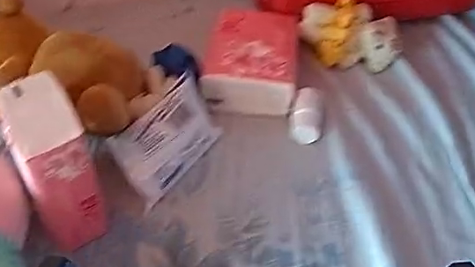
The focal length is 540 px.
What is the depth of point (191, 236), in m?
0.432
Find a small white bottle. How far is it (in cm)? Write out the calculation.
Location: (306, 117)
Edge pixels: (303, 145), (308, 87)
Size in pixels = √((308 - 303)² + (145 - 87)²) = 58 px
Real size ≈ 5.5 cm
Distance from the camera = focal length · real size / size in pixels = 540 · 5.5 / 58 = 51.2 cm
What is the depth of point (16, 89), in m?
0.379
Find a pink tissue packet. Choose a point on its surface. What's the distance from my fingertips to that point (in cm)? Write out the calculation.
Where the fingertips would meet: at (252, 256), depth ≈ 13.1 cm
Pink tissue packet: at (250, 57), depth ≈ 50.4 cm
Ahead = object depth - fingertip depth = 50.4 - 13.1 = 37.3 cm
Right of the fingertips ≈ -0.2 cm
Down from the fingertips ≈ -8.8 cm
Straight-line distance = √(ahead² + right² + down²) = √(37.3² + (-0.2)² + (-8.8)²) = 38.3 cm
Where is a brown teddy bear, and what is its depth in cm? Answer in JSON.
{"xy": [56, 62], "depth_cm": 43.0}
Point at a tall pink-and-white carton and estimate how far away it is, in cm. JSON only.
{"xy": [52, 154], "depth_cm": 34.4}
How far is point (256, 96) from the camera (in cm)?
49.6
